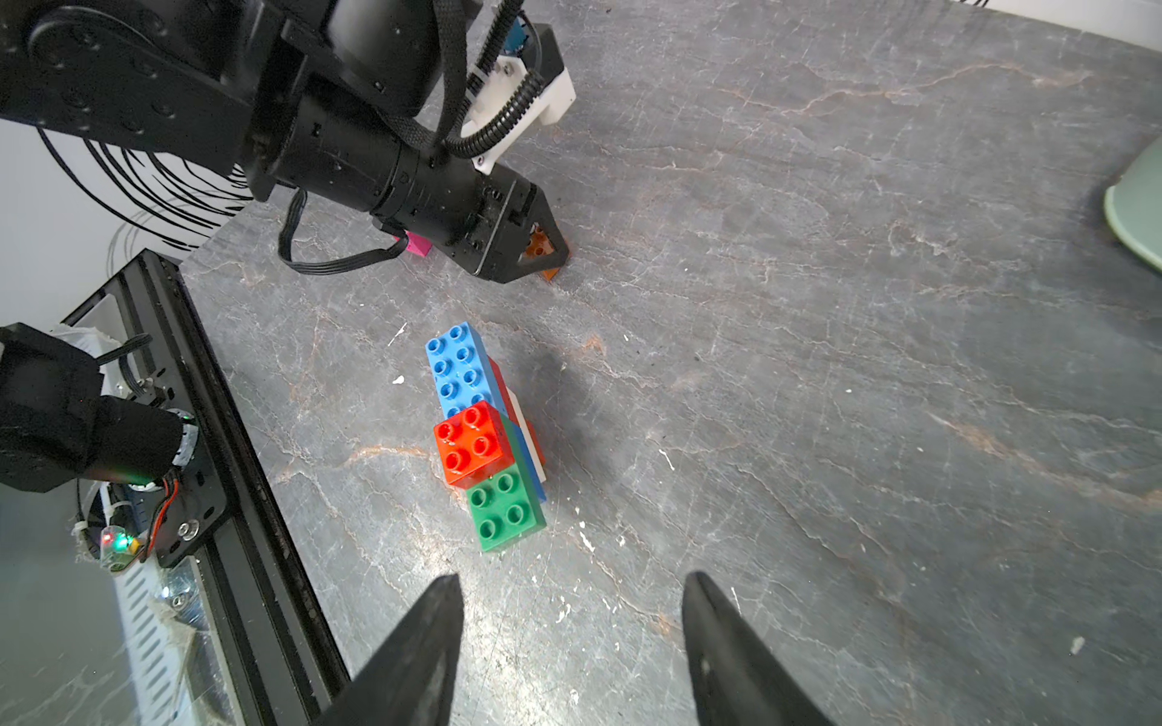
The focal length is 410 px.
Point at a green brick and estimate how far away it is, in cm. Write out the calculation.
Pixel: (502, 500)
Opposite edges: (473, 516), (534, 493)
Size in the image = √((534 − 473)² + (516 − 493)²) = 65 px
True size ≈ 3.4 cm
Depth = focal length × true size / size in the image = 410 × 3.4 / 65 = 21.4 cm
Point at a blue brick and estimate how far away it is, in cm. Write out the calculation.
Pixel: (457, 356)
Opposite edges: (436, 388), (491, 367)
Size in the image = √((491 − 436)² + (388 − 367)²) = 59 px
True size ≈ 3.6 cm
Depth = focal length × true size / size in the image = 410 × 3.6 / 59 = 25.0 cm
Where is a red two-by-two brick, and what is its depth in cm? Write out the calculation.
Pixel: (474, 444)
Opposite edges: (441, 461), (504, 430)
Size in the image = √((504 − 441)² + (461 − 430)²) = 70 px
True size ≈ 3.4 cm
Depth = focal length × true size / size in the image = 410 × 3.4 / 70 = 19.9 cm
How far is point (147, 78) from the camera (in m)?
0.147
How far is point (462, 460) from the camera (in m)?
0.203
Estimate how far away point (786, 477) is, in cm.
25.3
